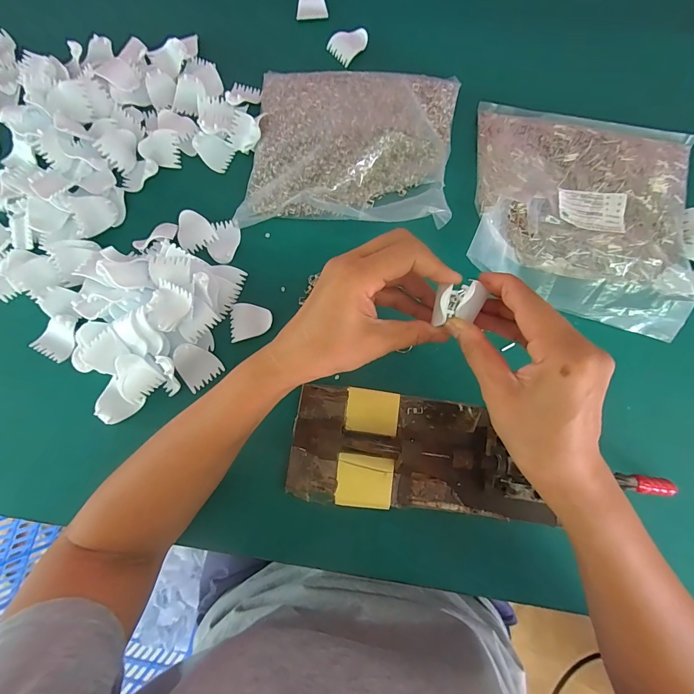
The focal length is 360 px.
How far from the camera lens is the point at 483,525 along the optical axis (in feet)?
1.192

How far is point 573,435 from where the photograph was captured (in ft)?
0.694

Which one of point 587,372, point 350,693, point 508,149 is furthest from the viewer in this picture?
point 508,149

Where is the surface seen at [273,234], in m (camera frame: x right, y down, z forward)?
(-0.083, -0.127, 0.409)

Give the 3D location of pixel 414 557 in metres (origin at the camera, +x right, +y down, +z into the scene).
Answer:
(0.072, 0.225, 0.388)

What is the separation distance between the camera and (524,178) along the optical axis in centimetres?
40.9

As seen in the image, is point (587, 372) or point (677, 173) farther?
point (677, 173)

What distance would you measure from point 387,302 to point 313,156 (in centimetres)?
20.9

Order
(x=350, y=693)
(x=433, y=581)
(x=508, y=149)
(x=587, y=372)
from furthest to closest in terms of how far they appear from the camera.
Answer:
1. (x=508, y=149)
2. (x=433, y=581)
3. (x=350, y=693)
4. (x=587, y=372)

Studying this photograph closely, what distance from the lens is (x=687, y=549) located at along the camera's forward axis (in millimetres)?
339

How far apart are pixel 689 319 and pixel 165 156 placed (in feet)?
1.957

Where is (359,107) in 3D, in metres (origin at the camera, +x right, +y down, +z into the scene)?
(0.015, -0.271, 0.410)

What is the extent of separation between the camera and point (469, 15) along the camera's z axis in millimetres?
493

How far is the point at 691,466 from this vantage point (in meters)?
0.345

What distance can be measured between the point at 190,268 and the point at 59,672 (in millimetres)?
305

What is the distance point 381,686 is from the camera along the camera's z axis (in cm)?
22.6

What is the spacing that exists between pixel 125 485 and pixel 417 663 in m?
0.240

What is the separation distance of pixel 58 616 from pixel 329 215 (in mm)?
396

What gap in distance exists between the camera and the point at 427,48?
486 mm

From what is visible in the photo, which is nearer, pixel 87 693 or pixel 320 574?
pixel 87 693

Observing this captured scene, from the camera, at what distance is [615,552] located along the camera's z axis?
227mm

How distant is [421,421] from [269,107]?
0.391m

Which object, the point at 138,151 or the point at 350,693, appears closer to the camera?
the point at 350,693
